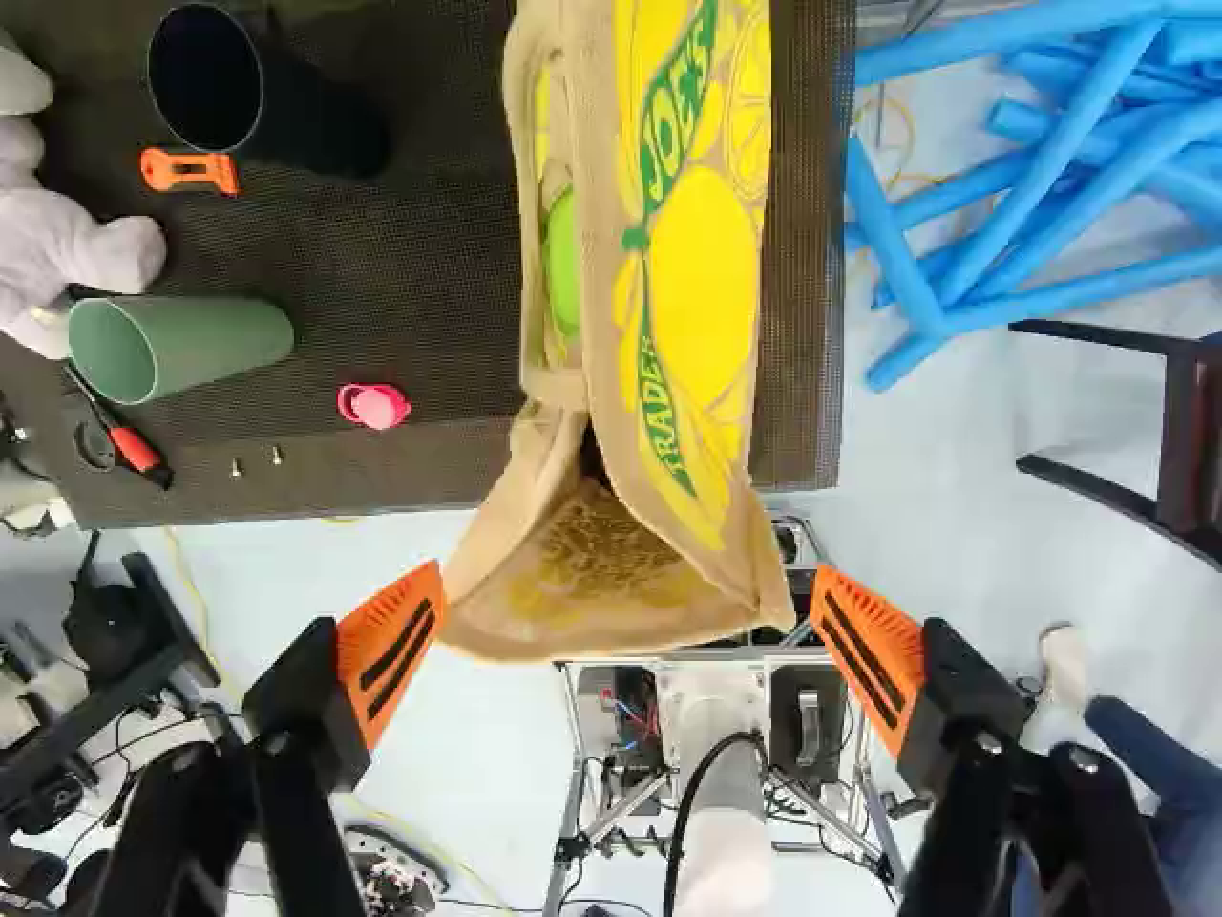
<question>Work out whether the black cup seen at (231, 90) or the green cup seen at (117, 354) is the more distant one.</question>
<answer>The green cup</answer>
<question>Report the depth value at the pink cap seen at (371, 405). I need it in inches. Round it. Write numbers in words.</question>
<answer>Twenty inches</answer>
<question>Looking at the black cup seen at (231, 90), how wide is it in inches? Round it. Write numbers in words.</question>
<answer>Three inches</answer>
<question>Which one is closer to the lens, the plush toy seen at (128, 262) or the bag seen at (621, 199), in this image?</question>
<answer>The bag</answer>
